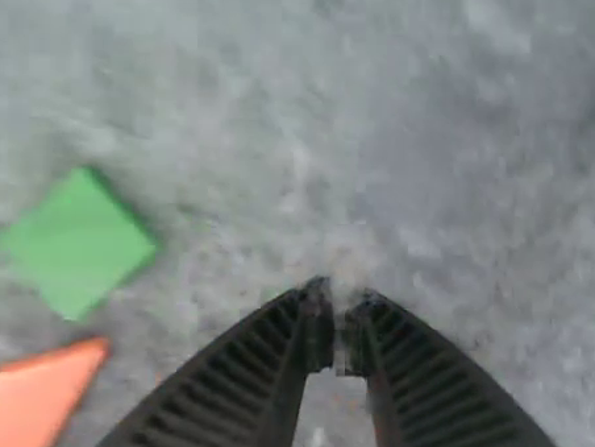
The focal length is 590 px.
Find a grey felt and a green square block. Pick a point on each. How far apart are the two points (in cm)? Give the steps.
Grey felt: pixel (495, 104), depth ≈ 20.7 cm
Green square block: pixel (78, 243), depth ≈ 18.3 cm
Difference in the image plane ≈ 14.1 cm
Depth difference = 20.7 − 18.3 = 2.4 cm
Distance = √(difference in the image plane² + depth difference²) = √(14.1² + 2.4²) = 14.3 cm
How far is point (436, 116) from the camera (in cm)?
20.4
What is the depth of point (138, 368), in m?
0.20
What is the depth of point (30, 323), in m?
0.19
